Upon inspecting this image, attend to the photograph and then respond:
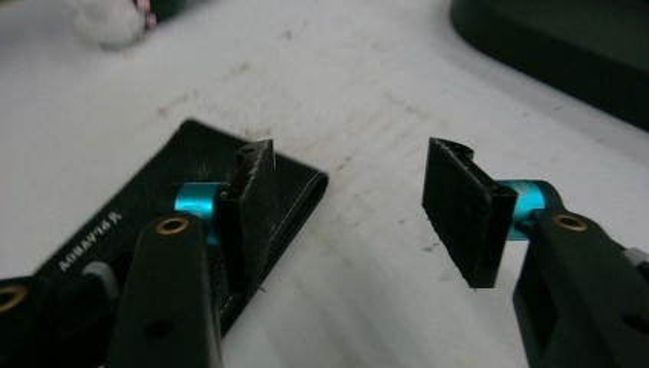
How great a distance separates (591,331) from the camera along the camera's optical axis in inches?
2.00

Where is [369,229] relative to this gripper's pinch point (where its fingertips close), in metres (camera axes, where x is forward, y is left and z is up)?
(0.048, -0.013, -0.015)

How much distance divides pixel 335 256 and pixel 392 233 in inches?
1.14

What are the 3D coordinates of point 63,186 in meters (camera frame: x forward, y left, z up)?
(0.198, 0.156, -0.002)

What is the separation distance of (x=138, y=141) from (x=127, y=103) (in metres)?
0.05

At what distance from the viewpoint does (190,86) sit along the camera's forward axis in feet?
0.80

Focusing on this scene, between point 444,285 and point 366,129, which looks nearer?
point 444,285

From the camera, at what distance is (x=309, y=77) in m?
0.24

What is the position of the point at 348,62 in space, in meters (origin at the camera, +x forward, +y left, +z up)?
(0.243, -0.018, 0.089)

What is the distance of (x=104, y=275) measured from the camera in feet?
0.22

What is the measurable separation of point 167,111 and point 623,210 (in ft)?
0.88

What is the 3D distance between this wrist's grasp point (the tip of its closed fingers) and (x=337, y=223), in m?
0.05

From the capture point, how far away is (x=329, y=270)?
0.492ft

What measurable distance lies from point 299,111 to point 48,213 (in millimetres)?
156

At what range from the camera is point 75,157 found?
0.21 m

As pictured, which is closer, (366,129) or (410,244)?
(410,244)

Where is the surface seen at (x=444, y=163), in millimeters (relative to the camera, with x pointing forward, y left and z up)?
(100, -36, 6)

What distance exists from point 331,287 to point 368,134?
0.309 ft

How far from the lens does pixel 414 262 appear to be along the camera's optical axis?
5.83 inches

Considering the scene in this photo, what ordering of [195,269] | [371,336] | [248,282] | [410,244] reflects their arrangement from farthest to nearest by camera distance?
[410,244], [371,336], [248,282], [195,269]

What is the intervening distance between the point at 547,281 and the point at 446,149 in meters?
0.05

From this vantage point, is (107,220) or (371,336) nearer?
(371,336)

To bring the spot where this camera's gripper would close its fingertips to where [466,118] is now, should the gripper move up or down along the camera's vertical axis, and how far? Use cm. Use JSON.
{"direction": "up", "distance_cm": 4.5}

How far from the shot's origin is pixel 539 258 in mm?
70

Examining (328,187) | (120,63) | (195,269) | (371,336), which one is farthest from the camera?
(120,63)

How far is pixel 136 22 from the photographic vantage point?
0.924 feet

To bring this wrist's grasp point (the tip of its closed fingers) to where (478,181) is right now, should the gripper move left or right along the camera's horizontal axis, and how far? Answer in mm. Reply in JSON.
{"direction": "right", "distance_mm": 30}
